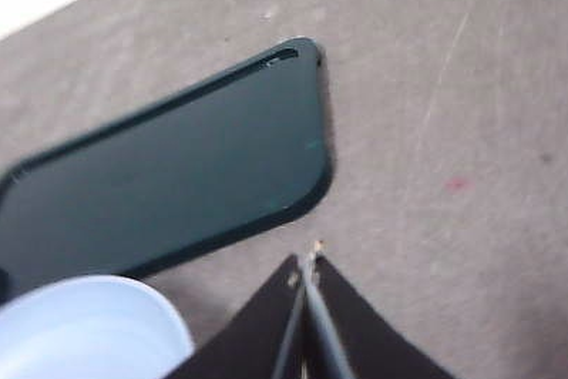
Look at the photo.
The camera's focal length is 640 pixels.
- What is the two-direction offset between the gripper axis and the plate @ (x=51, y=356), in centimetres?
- Left: 12.1 centimetres, down: 13.2 centimetres
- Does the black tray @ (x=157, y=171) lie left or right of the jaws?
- Left
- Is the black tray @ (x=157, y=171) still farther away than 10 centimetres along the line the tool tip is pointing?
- Yep
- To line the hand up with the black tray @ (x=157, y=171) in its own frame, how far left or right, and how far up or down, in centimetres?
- Left: 8.9 centimetres, down: 8.2 centimetres
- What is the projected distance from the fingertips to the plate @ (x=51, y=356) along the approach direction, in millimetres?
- ~147 millimetres
